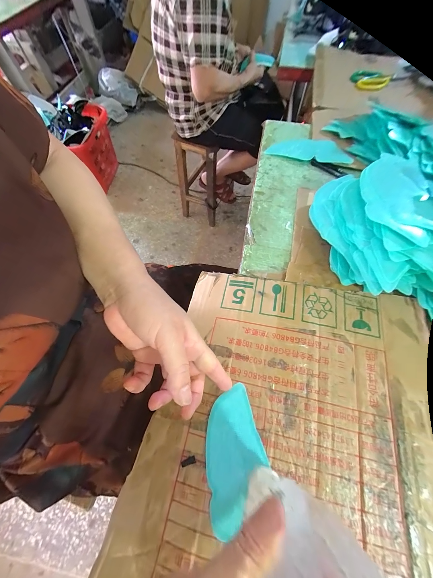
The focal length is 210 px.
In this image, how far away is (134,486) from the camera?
8.94 inches

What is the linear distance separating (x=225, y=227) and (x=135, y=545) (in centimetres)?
125.9

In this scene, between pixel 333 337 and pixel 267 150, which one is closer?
pixel 333 337

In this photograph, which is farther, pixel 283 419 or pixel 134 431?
pixel 134 431

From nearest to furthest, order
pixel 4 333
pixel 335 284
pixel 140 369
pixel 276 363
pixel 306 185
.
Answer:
pixel 4 333 < pixel 140 369 < pixel 276 363 < pixel 335 284 < pixel 306 185

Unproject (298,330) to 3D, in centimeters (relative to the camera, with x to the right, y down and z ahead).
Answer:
(11.1, 5.6, 28.7)

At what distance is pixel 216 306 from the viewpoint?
31.9 centimetres

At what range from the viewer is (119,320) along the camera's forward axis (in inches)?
8.08

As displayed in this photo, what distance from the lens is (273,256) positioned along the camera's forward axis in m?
0.360

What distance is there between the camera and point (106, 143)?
54.33 inches

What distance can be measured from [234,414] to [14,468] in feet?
0.938

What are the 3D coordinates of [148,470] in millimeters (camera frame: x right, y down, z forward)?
(-75, 198, 234)

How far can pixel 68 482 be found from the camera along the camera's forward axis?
0.295m

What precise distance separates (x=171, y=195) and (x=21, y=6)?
1.312m

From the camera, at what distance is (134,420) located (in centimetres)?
34.4

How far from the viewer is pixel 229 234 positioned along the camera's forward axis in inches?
51.29

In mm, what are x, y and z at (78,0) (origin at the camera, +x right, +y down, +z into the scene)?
(-1046, -2191, 1625)

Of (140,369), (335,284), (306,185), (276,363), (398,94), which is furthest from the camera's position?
(398,94)

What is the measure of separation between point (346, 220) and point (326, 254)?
60 millimetres

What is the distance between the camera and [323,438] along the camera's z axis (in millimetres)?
234

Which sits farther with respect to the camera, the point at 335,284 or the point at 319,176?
the point at 319,176

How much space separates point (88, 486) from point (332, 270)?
0.483m

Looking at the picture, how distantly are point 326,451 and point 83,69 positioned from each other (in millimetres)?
2846
